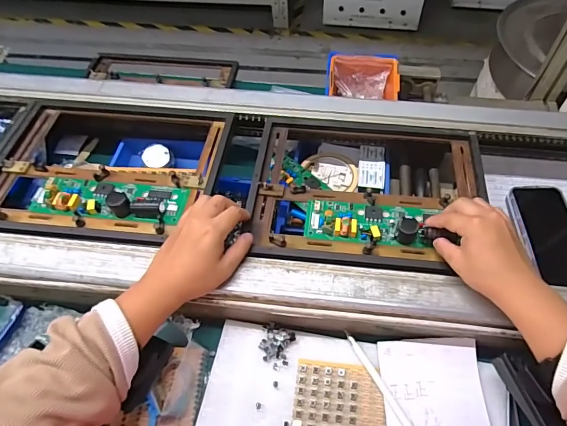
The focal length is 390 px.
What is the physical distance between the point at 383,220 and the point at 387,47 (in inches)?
71.46

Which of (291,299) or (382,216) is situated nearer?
(291,299)

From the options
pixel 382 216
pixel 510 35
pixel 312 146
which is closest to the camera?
pixel 382 216

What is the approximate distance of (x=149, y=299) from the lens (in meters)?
0.37

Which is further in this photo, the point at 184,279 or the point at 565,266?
the point at 565,266

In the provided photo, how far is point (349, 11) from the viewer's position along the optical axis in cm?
208.0

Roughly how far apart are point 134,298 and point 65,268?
131mm

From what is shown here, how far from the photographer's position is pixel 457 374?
1.345ft

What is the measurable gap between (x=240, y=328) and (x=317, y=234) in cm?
14.2

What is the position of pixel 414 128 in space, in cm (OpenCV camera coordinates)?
(19.6, -12.6, 56.8)

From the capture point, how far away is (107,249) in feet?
1.53

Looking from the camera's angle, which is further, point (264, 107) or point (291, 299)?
point (264, 107)

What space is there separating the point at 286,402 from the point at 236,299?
11.9 centimetres

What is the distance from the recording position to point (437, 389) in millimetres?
405

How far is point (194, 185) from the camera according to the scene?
517 millimetres

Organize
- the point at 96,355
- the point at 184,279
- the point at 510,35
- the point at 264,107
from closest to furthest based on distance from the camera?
the point at 96,355, the point at 184,279, the point at 264,107, the point at 510,35

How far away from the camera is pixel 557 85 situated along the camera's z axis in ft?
2.36

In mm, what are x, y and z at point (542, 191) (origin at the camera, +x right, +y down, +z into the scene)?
(405, -33, 580)

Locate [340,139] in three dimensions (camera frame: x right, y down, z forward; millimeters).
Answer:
(89, -115, 604)

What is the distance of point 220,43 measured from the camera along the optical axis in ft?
7.16

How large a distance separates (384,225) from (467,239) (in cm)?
10.9

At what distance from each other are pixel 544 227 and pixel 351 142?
0.32m

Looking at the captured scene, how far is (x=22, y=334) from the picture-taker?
0.48 m
